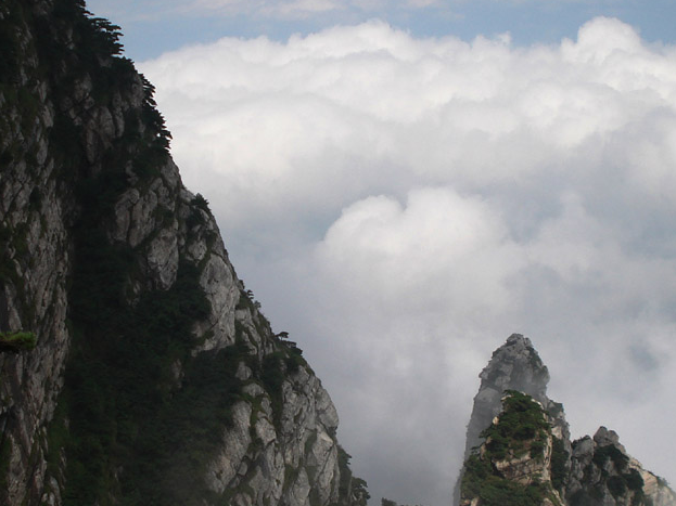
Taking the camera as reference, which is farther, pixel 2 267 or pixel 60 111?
pixel 60 111

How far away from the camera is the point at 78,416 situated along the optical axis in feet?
239

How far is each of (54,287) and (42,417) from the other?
11.9 meters

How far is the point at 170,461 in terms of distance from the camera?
7770 cm

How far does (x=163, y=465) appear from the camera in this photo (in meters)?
77.3

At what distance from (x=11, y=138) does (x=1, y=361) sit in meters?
19.1

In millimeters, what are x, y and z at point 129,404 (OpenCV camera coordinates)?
(-20956, 15313, 77725)

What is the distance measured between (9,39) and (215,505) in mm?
47460

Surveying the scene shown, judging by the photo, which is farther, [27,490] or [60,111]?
[60,111]

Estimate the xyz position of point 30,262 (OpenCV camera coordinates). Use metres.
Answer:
(-25.84, 0.87, 65.62)

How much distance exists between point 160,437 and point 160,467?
3.06 meters

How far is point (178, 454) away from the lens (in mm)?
78036

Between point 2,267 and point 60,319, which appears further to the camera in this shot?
point 60,319

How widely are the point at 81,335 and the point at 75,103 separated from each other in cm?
2385

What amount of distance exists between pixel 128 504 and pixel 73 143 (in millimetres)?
36471

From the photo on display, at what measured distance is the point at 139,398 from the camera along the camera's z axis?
7936 cm

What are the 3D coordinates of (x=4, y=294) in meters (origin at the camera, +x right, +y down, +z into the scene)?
(-25.25, 3.17, 59.01)

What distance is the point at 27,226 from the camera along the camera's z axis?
66.4 metres

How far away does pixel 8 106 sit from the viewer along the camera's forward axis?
213 feet

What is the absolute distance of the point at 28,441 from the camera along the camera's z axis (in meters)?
61.3

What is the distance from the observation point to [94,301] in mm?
79007
